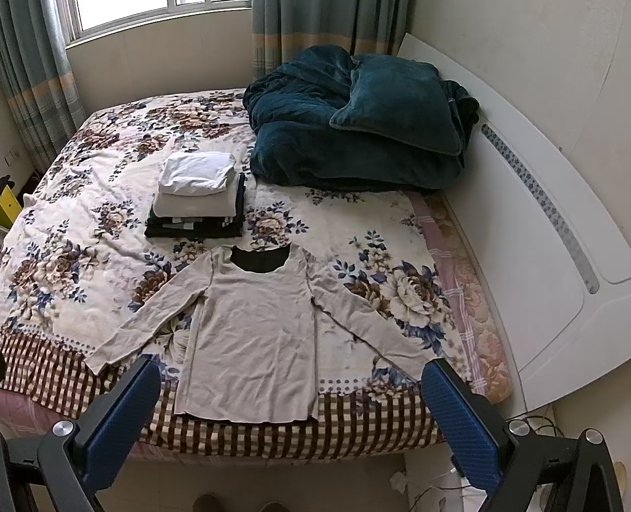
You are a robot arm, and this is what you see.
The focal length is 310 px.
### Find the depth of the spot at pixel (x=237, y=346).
49.1 cm

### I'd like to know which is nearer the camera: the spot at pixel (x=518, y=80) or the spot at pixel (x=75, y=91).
the spot at pixel (x=518, y=80)

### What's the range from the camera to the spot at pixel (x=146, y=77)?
114.4 cm

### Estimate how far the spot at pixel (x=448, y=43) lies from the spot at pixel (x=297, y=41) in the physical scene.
64.2 cm

